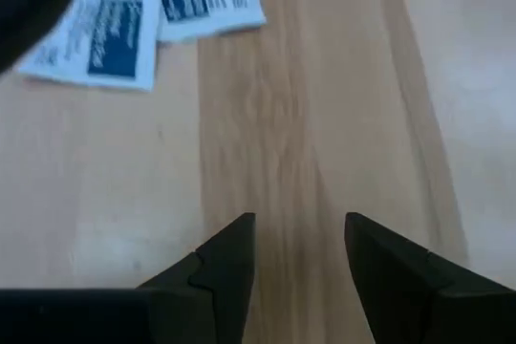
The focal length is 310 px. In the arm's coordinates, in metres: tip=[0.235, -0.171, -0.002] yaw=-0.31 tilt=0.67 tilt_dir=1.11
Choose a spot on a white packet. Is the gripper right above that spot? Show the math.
White packet: at (96, 51)
Where the gripper would land: (297, 232)
Gap right in the image ≈ -0.083 m
Gap up in the image ≈ 0.071 m
Image right, in the arm's axes = (cos(yaw), sin(yaw)) = (cos(-0.31), sin(-0.31)) = (0.952, -0.305)
Image up, in the arm's axes = (-sin(yaw), cos(yaw)) = (0.305, 0.952)
Move = gap right × image right + gap up × image up = -0.083 × (0.952, -0.305) + 0.071 × (0.305, 0.952) = (-0.057, 0.093) m
New position = tip + move = (0.235, -0.171) + (-0.057, 0.093) = (0.178, -0.078) m
Distance to move = √((-0.057)² + 0.093²) = 0.109 m
Lined up (within 0.02 m)? 0.109 ≥ 0.02, so no
